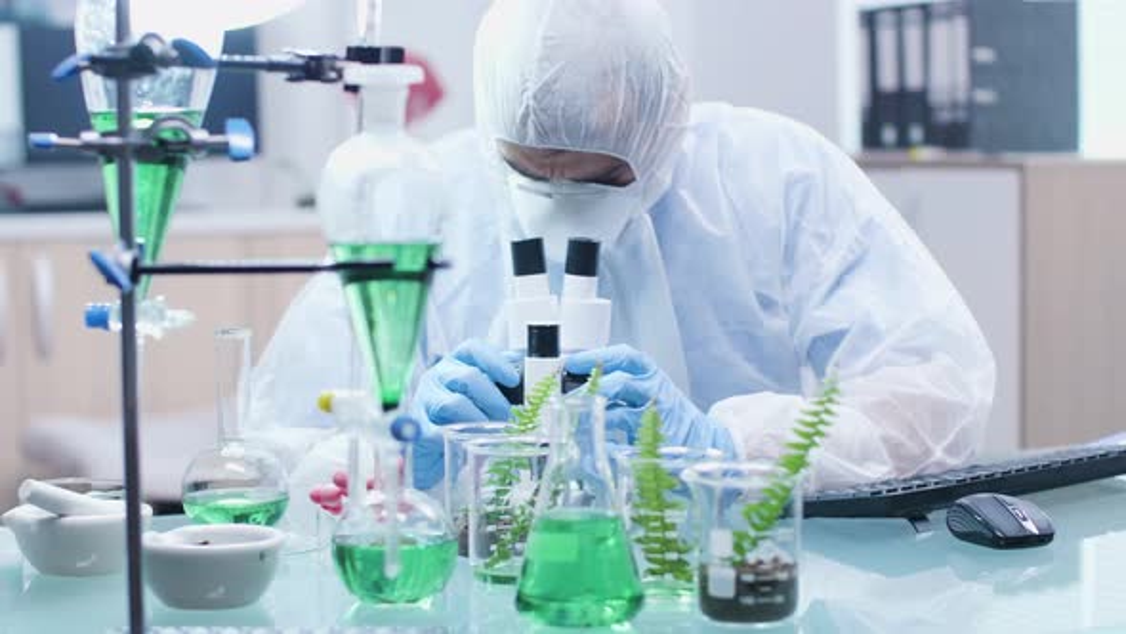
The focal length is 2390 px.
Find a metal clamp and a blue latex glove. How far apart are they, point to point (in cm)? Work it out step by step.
Metal clamp: pixel (159, 140), depth ≈ 146.7 cm
Blue latex glove: pixel (646, 390), depth ≈ 192.6 cm
Difference in the image plane ≈ 35.6 cm
Depth difference = 192.6 - 146.7 = 45.9 cm
Distance = √(difference in the image plane² + depth difference²) = √(35.6² + 45.9²) = 58.1 cm
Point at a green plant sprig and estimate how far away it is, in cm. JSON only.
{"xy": [510, 476], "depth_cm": 167.0}
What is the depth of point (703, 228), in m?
2.41
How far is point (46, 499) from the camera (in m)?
1.73
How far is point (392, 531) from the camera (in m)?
1.51
